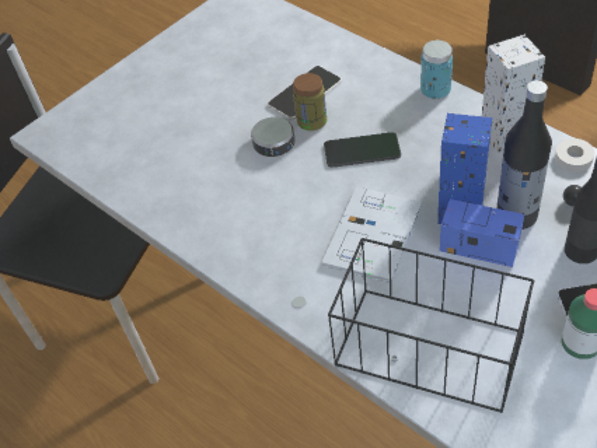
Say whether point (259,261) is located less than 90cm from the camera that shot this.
no
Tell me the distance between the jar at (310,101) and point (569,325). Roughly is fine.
It comes to 66cm.
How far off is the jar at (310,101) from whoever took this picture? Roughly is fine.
The jar at (310,101) sits about 163cm away.
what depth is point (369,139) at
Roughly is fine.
165cm.
